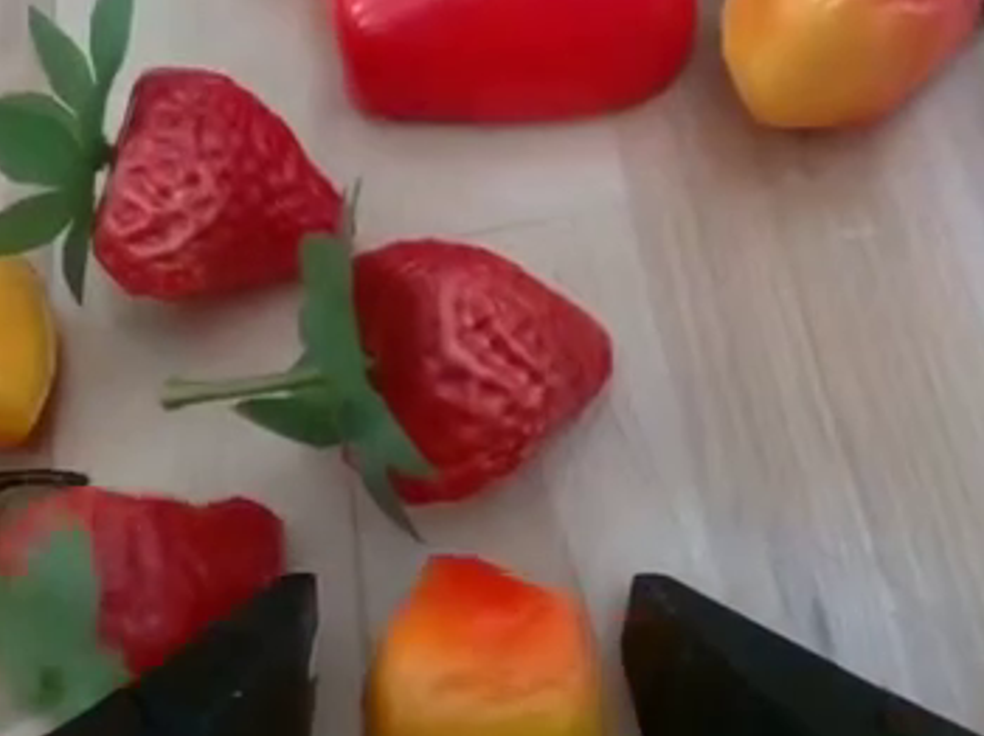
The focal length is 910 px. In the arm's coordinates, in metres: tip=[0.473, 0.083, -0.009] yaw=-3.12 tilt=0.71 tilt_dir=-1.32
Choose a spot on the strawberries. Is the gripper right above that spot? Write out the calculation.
Strawberries: pixel (445, 366)
Going straight down, the gripper lands at: (477, 609)
Gap right in the picture ≈ -0.001 m
Gap up in the picture ≈ 0.022 m
Picture right, in the arm's axes = (cos(yaw), sin(yaw)) = (cos(-3.12), sin(-3.12)) = (-1.000, -0.022)
Picture up, in the arm's axes = (-sin(yaw), cos(yaw)) = (0.022, -1.000)
Move = gap right * picture right + gap up * picture up = -0.001 * (-1.000, -0.022) + 0.022 * (0.022, -1.000) = (0.001, -0.022) m
Target = tip + move = (0.473, 0.083) + (0.001, -0.022) = (0.474, 0.061) m
Length of the move = sqrt(0.001^2 + (-0.022)^2) = 0.022 m
Lined up (within 0.02 m)? 0.022 >= 0.02, so no
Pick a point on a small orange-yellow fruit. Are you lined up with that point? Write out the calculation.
Small orange-yellow fruit: pixel (487, 712)
Going straight down, the gripper lands at: (477, 609)
Gap right in the picture ≈ 0.003 m
Gap up in the picture ≈ -0.013 m
Picture right, in the arm's axes = (cos(yaw), sin(yaw)) = (cos(-3.12), sin(-3.12)) = (-1.000, -0.022)
Picture up, in the arm's axes = (-sin(yaw), cos(yaw)) = (0.022, -1.000)
Move = gap right * picture right + gap up * picture up = 0.003 * (-1.000, -0.022) + (-0.013) * (0.022, -1.000) = (-0.003, 0.013) m
Target = tip + move = (0.473, 0.083) + (-0.003, 0.013) = (0.470, 0.096) m
Length of the move = sqrt((-0.003)^2 + 0.013^2) = 0.013 m
Lined up (within 0.02 m)? 0.013 < 0.02, so yes
